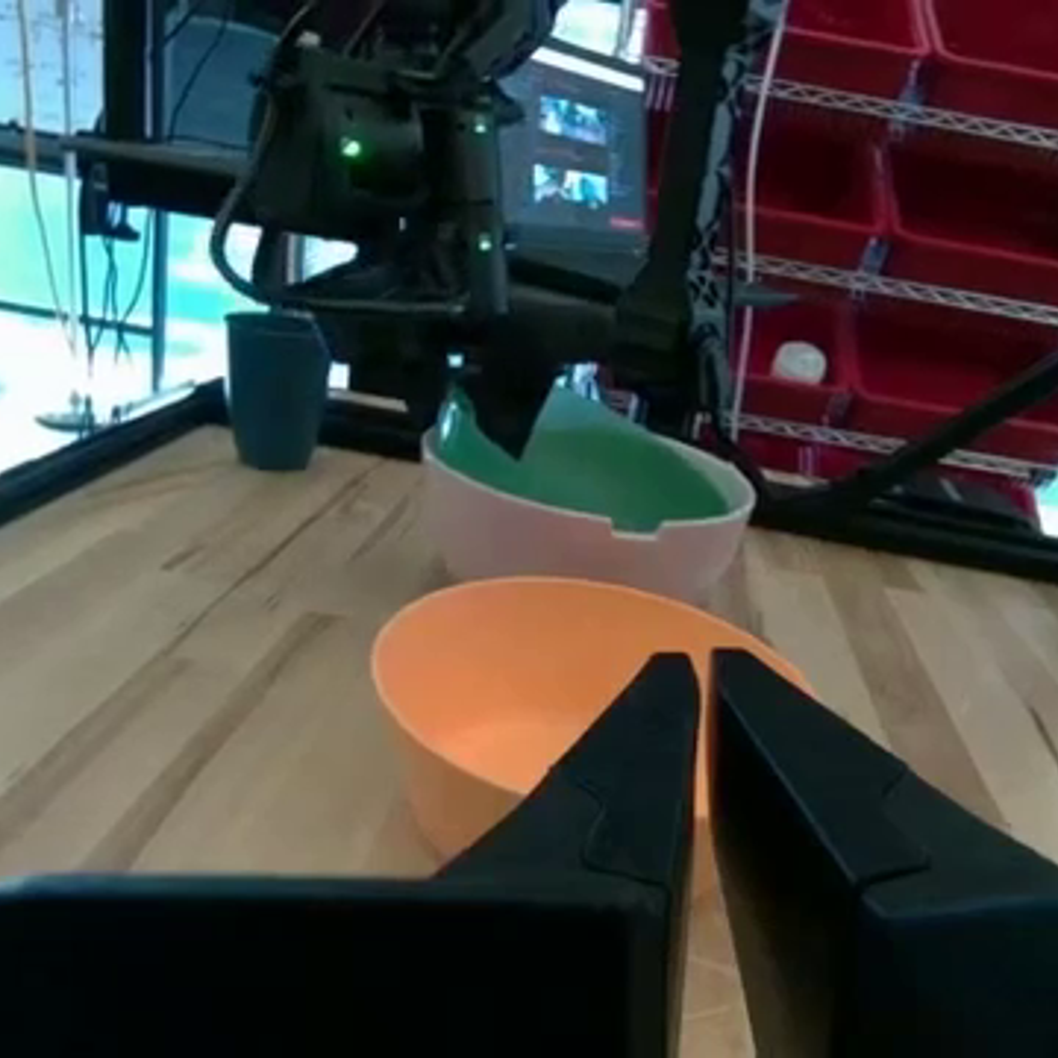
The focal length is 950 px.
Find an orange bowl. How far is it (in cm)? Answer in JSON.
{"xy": [506, 656], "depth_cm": 41.5}
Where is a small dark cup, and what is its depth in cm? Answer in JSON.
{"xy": [277, 348], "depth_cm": 67.1}
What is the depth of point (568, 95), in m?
1.270
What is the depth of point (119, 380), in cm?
346.5
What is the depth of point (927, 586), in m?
0.729
